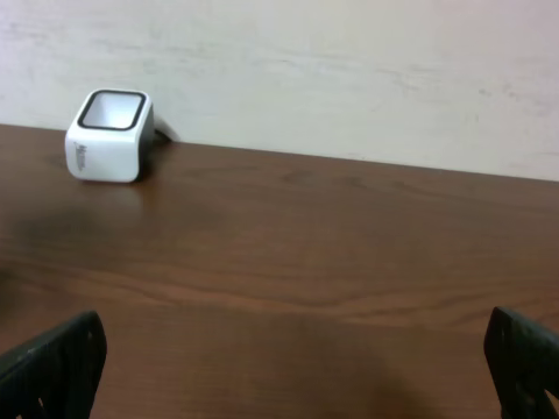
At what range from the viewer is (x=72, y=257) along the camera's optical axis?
357 millimetres

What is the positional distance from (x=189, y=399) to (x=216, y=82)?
44.1 cm

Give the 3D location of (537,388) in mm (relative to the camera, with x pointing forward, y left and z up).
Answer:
(81, -57, -39)

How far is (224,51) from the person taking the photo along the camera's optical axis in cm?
53.6

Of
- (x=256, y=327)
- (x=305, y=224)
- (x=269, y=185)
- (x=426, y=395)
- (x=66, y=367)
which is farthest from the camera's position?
(x=269, y=185)

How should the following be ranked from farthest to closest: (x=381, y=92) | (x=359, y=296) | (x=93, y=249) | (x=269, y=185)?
(x=381, y=92) → (x=269, y=185) → (x=93, y=249) → (x=359, y=296)

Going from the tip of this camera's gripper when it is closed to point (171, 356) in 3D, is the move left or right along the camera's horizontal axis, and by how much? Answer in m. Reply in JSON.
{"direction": "left", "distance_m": 0.080}

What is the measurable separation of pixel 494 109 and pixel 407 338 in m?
0.418

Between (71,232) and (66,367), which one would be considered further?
(71,232)

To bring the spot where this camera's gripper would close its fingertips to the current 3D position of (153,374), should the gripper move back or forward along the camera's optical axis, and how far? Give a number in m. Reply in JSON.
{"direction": "forward", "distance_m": 0.167}

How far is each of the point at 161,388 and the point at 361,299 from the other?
18.0cm

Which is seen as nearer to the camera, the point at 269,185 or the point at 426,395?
the point at 426,395

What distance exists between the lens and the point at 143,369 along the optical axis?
0.866 feet

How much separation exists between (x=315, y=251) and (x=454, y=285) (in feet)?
0.463

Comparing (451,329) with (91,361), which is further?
(451,329)

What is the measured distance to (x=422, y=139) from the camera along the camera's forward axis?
58.2 cm

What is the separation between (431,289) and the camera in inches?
14.07

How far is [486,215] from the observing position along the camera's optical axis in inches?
19.27

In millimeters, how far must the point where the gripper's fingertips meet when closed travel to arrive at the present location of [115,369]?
217

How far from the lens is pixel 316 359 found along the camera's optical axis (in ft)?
0.923

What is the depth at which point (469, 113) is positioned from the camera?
1.831 feet

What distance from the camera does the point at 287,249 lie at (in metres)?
0.394

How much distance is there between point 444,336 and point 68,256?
0.344 m

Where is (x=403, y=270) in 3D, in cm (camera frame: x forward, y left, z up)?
(37.8, -12.5, -6.2)

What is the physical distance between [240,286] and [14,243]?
0.740ft

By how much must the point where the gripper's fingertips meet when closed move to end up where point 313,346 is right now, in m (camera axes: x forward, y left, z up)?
(0.197, -0.024, -0.071)

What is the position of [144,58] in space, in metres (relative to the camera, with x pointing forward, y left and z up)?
(0.547, 0.194, 0.218)
